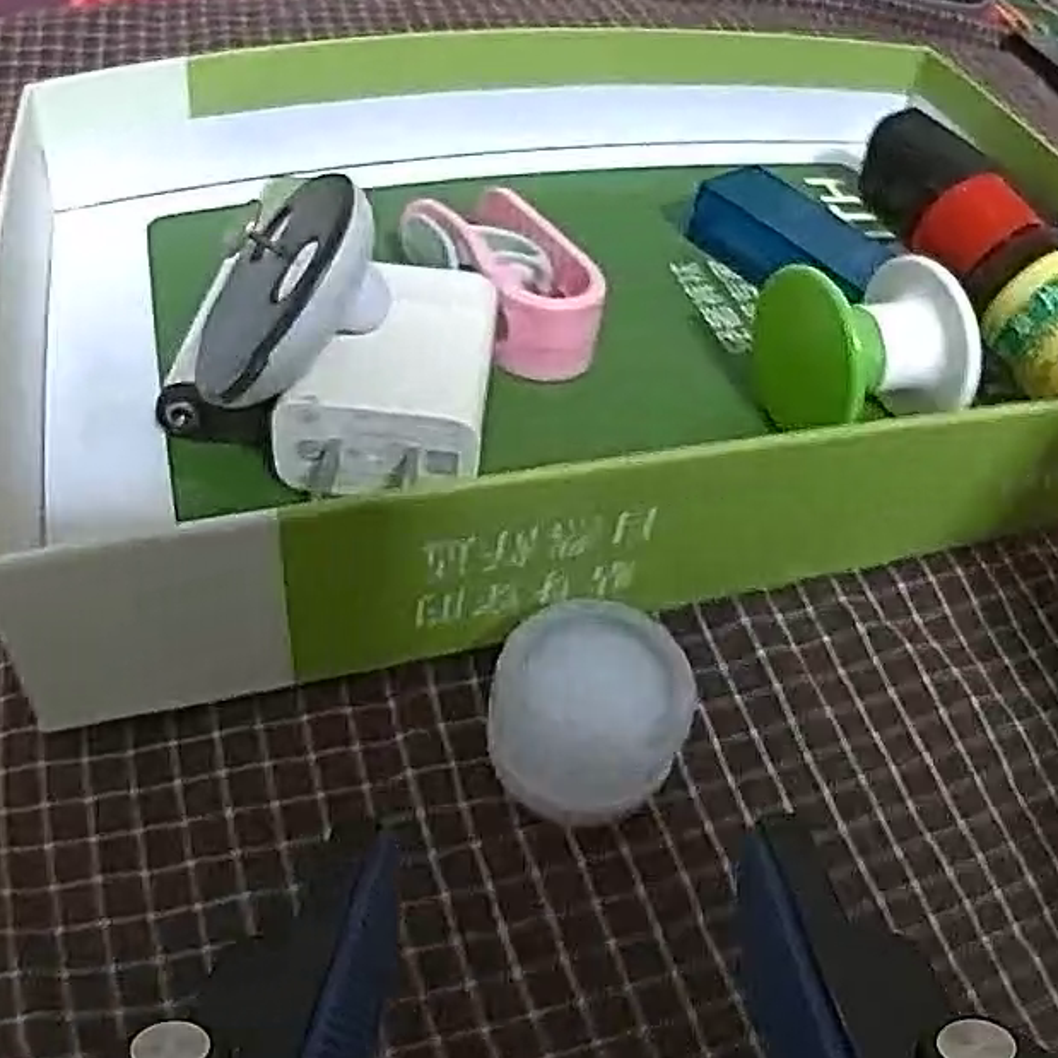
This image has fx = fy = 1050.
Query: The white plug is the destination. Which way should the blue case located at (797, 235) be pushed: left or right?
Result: left
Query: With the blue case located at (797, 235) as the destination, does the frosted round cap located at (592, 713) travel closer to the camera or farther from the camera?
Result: farther
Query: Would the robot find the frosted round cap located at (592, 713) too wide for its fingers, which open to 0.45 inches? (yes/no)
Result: yes
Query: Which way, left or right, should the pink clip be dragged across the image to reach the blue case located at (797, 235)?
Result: right
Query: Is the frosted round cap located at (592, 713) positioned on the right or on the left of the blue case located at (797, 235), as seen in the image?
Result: left
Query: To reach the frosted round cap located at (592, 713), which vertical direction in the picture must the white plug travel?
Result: down
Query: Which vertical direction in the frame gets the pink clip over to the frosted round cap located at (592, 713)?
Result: down
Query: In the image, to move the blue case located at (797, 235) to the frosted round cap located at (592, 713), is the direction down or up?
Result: down
